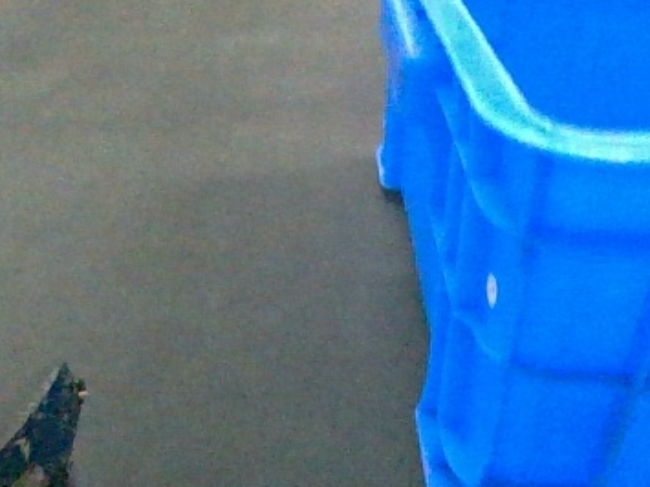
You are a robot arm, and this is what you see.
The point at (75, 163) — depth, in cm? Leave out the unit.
52.4
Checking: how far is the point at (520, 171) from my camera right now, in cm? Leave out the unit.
18.4
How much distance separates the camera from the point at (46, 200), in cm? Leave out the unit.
47.8
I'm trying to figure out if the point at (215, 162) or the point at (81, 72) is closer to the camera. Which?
point at (215, 162)
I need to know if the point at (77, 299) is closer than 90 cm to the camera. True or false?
true
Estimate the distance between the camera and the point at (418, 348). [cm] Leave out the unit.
36.2
